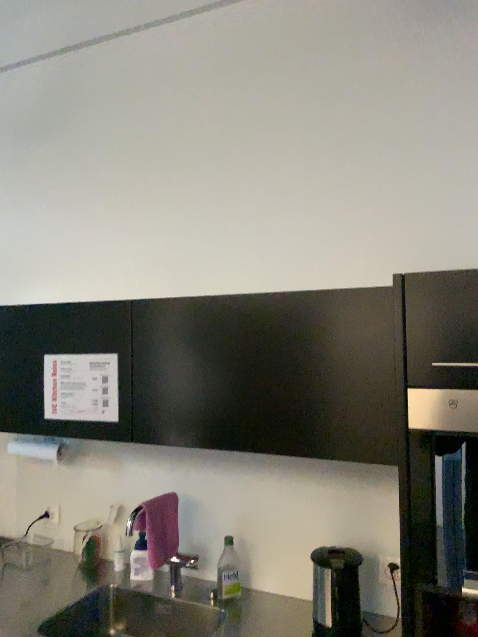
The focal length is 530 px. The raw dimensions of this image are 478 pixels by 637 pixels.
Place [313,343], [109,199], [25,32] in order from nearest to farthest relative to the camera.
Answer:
[313,343]
[109,199]
[25,32]

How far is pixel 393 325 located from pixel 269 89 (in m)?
1.15

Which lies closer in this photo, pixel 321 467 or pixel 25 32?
pixel 321 467

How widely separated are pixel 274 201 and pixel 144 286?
592mm

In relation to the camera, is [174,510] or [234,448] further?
[174,510]

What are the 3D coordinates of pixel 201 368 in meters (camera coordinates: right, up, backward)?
(-0.11, -0.16, -1.54)

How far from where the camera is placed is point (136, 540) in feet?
6.55

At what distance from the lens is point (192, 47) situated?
2.01m

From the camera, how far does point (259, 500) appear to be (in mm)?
1823

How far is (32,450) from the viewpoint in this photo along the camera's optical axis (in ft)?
6.96

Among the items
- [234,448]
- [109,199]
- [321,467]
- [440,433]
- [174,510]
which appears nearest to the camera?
[440,433]

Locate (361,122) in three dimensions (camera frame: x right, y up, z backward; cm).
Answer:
(40, 62, -172)

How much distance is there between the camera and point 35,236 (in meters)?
2.30

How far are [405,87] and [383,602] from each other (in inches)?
62.9

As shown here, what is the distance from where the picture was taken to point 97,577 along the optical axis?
79.5 inches

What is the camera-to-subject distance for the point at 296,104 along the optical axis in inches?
71.5

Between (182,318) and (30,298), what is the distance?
3.34 ft

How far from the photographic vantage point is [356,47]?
1.74 meters

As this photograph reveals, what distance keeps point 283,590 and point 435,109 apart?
1.62 metres

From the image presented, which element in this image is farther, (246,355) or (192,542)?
(192,542)

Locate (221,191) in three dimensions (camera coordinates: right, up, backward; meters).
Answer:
(-0.06, 0.44, -1.93)

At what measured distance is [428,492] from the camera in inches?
41.6

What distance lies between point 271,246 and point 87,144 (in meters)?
0.94
